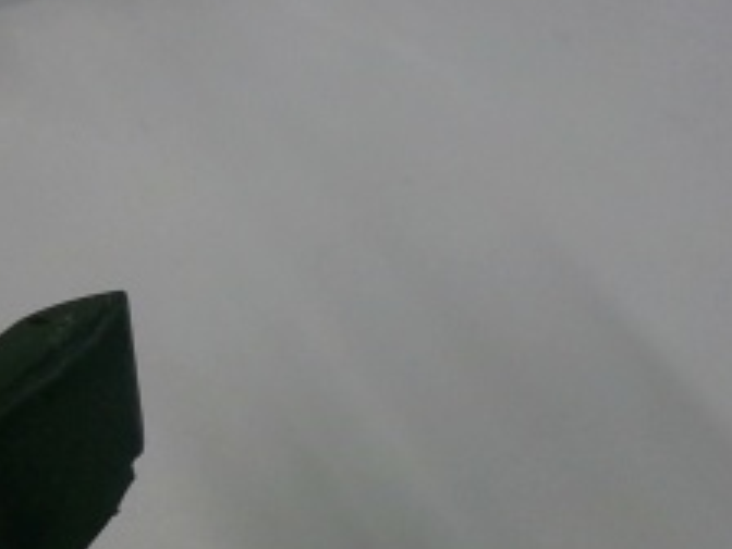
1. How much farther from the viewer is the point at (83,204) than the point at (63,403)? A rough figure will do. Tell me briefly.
The point at (83,204) is farther by 15 centimetres.
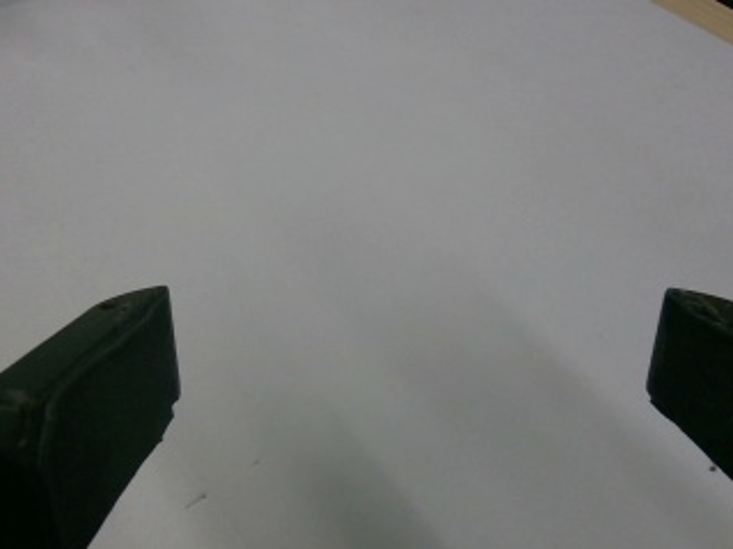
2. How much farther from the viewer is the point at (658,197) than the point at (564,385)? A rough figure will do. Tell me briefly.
The point at (658,197) is farther by 5 centimetres.
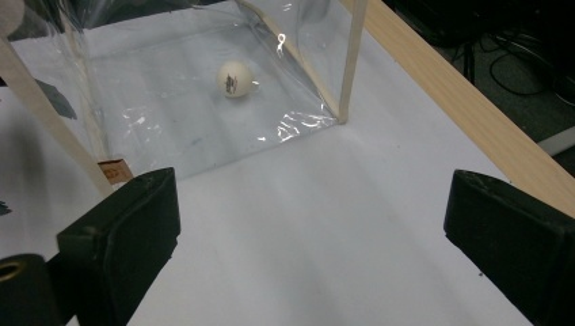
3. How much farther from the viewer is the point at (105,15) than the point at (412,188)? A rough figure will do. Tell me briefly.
The point at (105,15) is farther by 7 centimetres.
